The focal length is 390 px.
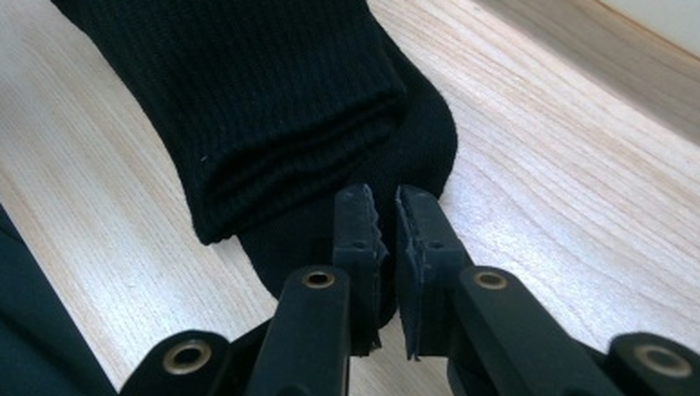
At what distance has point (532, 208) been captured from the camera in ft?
0.414

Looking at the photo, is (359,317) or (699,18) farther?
(699,18)

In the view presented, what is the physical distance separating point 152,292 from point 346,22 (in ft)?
0.378

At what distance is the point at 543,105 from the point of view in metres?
0.133

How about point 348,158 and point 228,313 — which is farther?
point 228,313

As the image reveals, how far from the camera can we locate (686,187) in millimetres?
119

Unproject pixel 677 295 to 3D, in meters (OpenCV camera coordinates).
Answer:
(0.094, 0.028, 0.113)

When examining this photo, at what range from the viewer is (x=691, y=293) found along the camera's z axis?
4.42 inches

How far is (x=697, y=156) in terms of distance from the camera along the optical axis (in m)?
0.120

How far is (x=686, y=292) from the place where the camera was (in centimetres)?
11.3

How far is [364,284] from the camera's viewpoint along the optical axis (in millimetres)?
66

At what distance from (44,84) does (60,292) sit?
9.8cm

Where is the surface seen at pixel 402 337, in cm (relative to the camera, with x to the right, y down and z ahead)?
(1.6, 4.4, 12.4)

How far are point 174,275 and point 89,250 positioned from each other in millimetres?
40

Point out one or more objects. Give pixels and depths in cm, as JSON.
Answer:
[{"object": "sock", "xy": [255, 84], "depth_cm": 10.8}]

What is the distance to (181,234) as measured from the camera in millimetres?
147

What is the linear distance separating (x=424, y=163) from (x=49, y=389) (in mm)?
225

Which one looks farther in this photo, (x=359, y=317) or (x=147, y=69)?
(x=147, y=69)
